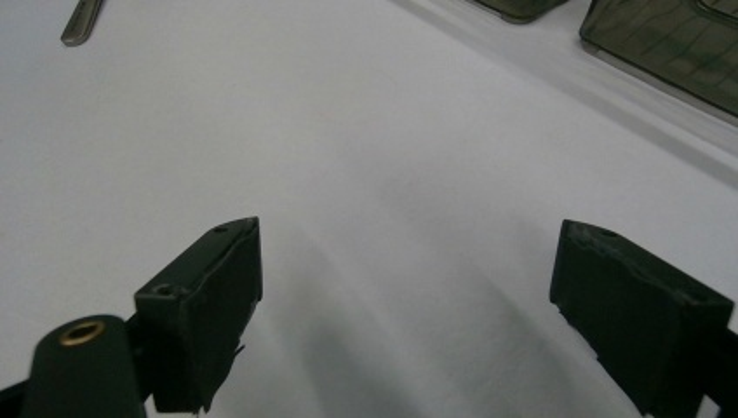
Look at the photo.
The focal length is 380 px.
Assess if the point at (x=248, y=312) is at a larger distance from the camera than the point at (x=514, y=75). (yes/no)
no
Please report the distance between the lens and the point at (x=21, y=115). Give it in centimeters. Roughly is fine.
18 centimetres
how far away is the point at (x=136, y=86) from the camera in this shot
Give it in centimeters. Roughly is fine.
19 centimetres
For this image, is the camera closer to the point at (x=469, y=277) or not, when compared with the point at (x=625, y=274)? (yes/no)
no
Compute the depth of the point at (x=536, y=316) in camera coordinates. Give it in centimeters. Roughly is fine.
11 centimetres
